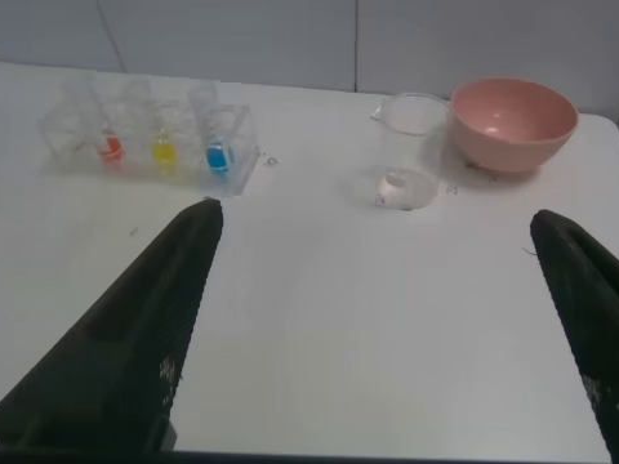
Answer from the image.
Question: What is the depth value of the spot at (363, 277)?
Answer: I'd say 0.421 m.

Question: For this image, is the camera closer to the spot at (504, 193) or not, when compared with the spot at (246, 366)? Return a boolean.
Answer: False

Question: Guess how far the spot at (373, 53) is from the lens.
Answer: 0.610 m.

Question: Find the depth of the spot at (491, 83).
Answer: The depth is 0.531 m.

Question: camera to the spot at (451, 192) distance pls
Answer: Around 0.495 m.

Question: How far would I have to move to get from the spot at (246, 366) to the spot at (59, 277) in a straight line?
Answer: Best guess: 0.230 m.

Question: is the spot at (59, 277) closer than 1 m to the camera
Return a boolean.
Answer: True

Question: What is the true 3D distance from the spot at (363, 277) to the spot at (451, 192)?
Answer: ~0.168 m

